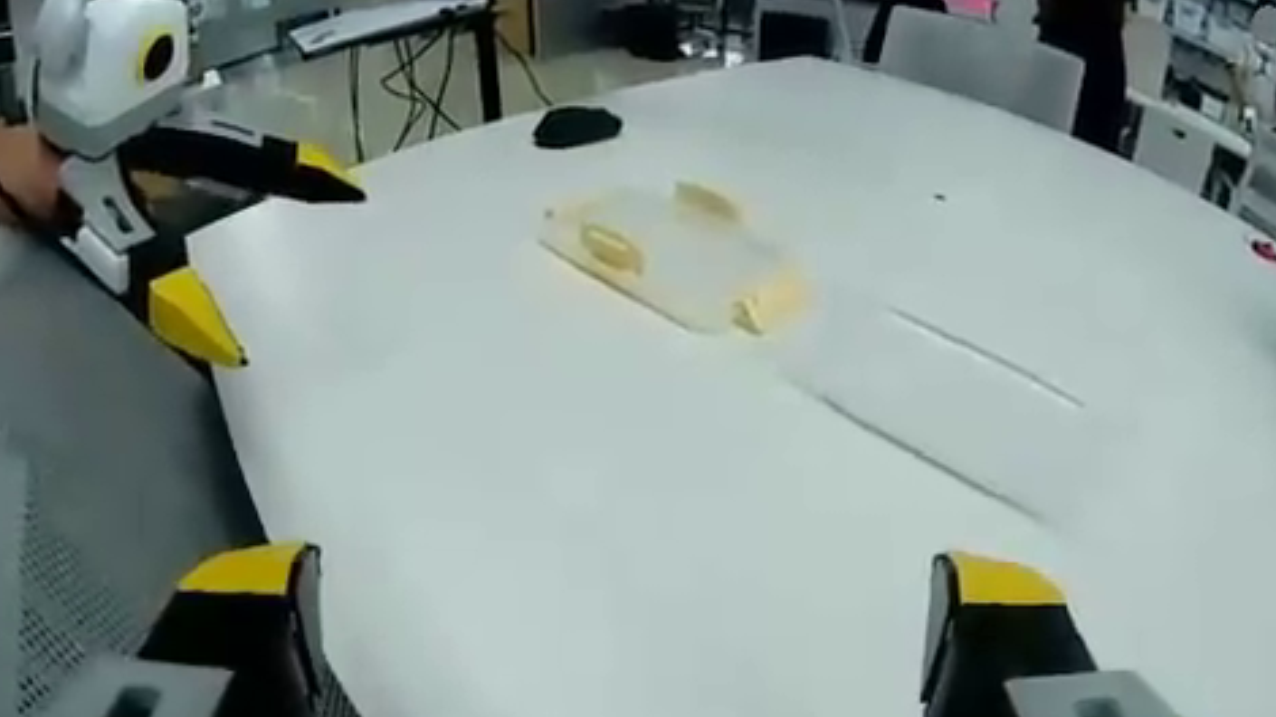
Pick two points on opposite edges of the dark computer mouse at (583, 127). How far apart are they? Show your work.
True size ≈ 9.5 cm
Opposite edges: (536, 127), (620, 127)
Apparent size = 620 - 536 = 84 px
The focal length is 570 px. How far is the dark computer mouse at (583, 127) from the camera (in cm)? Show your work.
Depth = focal length × true size / apparent size = 570 × 9.5 / 84 = 64.5 cm
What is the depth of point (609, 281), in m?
0.381
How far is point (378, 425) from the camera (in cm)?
27.1
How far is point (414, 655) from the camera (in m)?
0.169
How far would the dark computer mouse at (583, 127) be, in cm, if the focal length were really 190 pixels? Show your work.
Depth = focal length × true size / apparent size = 190 × 9.5 / 84 = 21.5 cm
